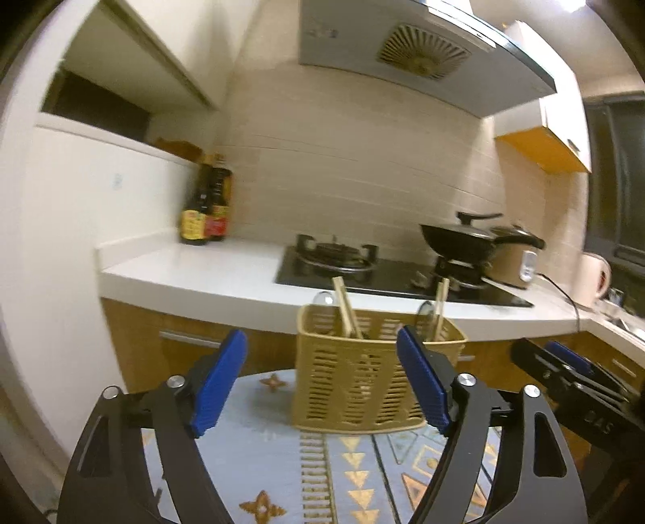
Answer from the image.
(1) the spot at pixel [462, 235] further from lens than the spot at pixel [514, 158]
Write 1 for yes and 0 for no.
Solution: 0
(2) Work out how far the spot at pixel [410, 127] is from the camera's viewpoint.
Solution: Approximately 861 mm.
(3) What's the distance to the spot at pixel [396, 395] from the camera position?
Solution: Roughly 243 mm.
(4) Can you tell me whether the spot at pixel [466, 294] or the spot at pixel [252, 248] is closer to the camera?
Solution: The spot at pixel [466, 294], I think.
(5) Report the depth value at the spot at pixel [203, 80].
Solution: Maybe 554 mm.
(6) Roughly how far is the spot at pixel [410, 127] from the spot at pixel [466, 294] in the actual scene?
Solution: Somewhere around 718 mm.
